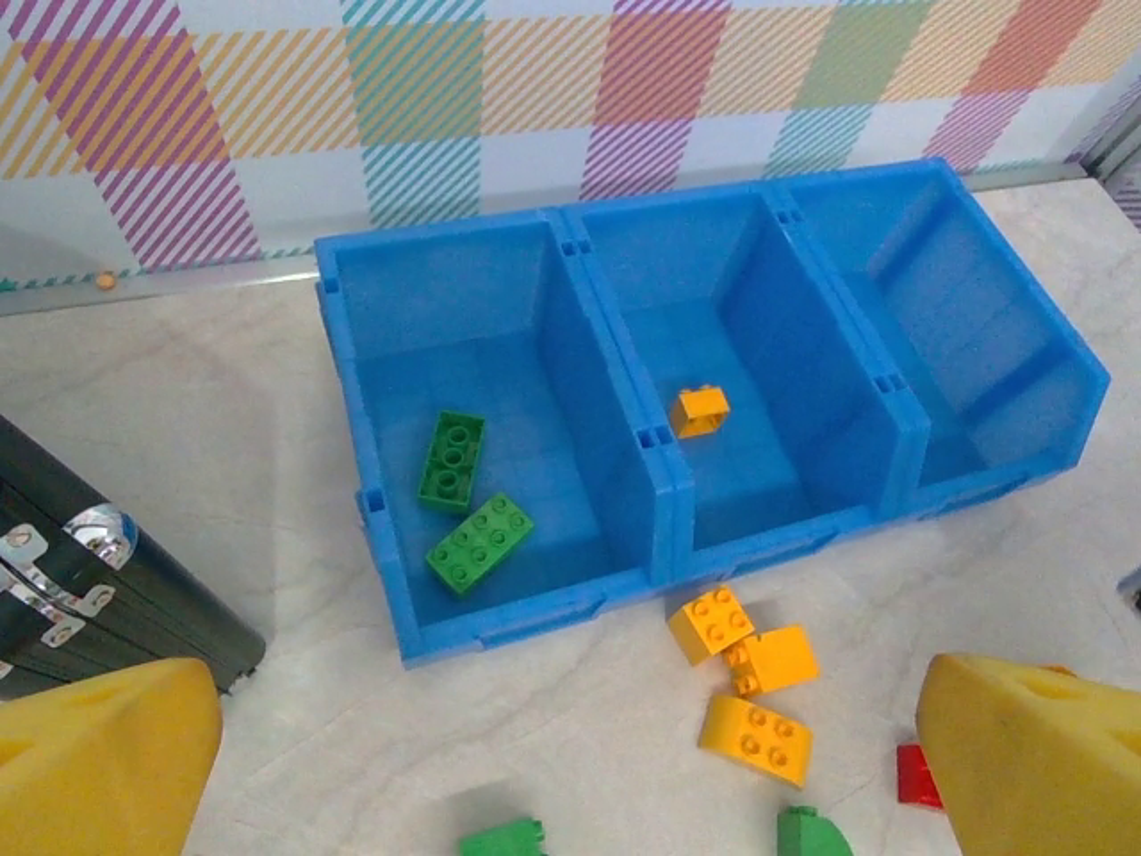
Can I get the width of the yellow lego near (742, 732)? Tell me briefly.
=> It measures about 0.031 meters.
Edge to edge, how wide is the blue tray near (838, 330)? Tell me briefly.
=> Roughly 0.244 meters.
How wide does the green lego near (482, 543) measure? Tell me briefly.
=> 0.034 meters
Check which of the yellow lego near (742, 732) and the black case is farther from the camera. Tell me briefly.
=> The yellow lego is the farther one.
